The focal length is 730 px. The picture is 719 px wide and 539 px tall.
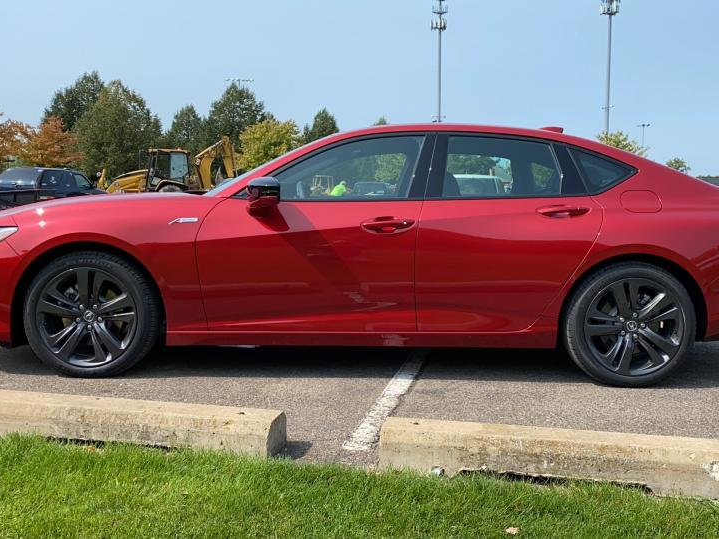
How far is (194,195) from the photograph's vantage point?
439 centimetres

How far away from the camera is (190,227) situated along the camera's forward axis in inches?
164

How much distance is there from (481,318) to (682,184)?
4.79 feet

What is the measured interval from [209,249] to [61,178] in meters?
16.6

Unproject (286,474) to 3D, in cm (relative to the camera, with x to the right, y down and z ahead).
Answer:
(-28, 78, 277)

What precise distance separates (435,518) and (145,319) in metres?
2.40

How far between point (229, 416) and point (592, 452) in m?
1.45

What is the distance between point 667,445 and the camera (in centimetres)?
270

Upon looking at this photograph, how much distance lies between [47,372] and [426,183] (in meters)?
2.56

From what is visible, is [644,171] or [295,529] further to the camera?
[644,171]

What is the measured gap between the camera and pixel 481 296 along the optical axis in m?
4.12

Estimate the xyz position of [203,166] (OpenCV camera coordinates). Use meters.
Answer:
(-5.63, -3.72, 26.46)

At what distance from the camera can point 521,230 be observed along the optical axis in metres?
4.11

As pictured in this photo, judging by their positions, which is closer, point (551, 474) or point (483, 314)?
point (551, 474)

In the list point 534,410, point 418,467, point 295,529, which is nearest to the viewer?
point 295,529

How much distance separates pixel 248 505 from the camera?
2.49 m

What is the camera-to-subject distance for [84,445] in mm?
3093

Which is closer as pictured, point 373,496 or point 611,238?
point 373,496

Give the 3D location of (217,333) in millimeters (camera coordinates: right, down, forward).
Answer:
(-821, 370, 4239)

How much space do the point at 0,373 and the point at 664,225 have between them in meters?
4.01

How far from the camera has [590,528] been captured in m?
2.36

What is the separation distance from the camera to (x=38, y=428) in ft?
10.2

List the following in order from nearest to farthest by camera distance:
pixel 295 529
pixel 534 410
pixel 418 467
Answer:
pixel 295 529, pixel 418 467, pixel 534 410
